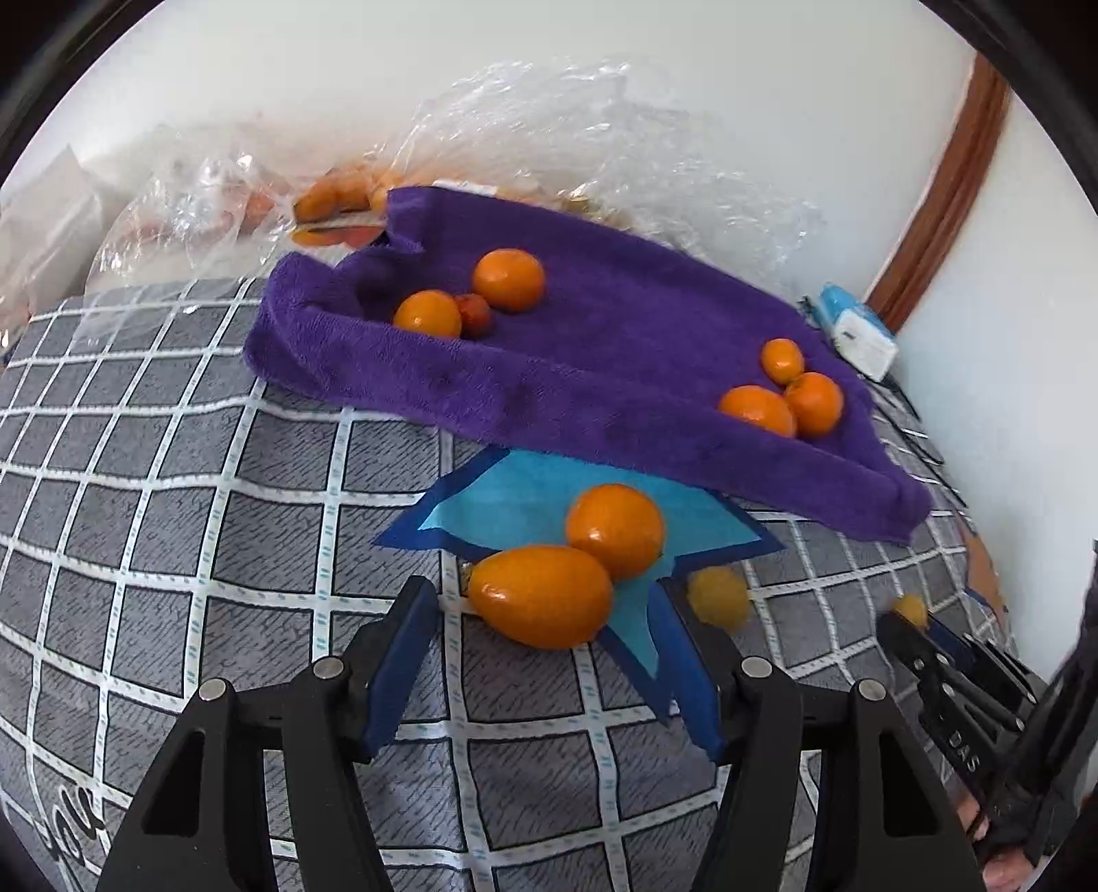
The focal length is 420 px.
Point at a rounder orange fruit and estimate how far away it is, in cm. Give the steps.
Pixel: (613, 528)
Edges: (578, 497), (657, 559)
Apparent size = √((657 - 578)² + (559 - 497)²) = 100 px
Real size ≈ 3.4 cm
Distance from the camera = focal length · real size / apparent size = 420 · 3.4 / 100 = 14.3 cm
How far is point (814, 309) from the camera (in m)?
0.482
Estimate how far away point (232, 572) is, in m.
0.104
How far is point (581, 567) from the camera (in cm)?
11.5
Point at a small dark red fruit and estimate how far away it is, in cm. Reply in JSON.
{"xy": [474, 315], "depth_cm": 18.9}
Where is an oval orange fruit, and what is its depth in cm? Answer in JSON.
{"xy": [541, 595], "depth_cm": 10.7}
